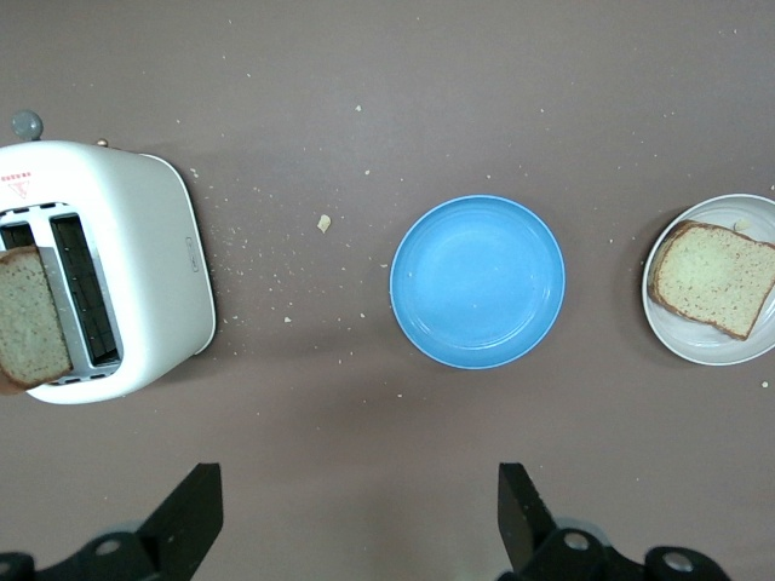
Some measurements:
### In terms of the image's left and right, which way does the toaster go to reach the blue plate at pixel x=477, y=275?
right

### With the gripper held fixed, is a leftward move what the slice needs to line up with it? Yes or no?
no

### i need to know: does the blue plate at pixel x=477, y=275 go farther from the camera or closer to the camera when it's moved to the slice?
closer

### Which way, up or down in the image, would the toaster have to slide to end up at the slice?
down

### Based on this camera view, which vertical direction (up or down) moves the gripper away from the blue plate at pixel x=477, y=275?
down

